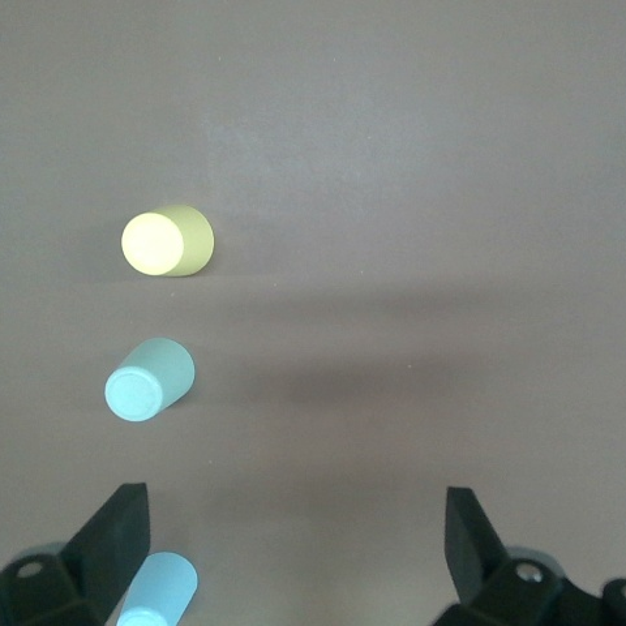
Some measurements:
- the light blue cup near <154, 377> width across (centimetres): 7
- the light blue cup near <154, 377> max extent (centimetres): 10
- camera-to-yellow cup near <168, 240> distance (centimetres): 46
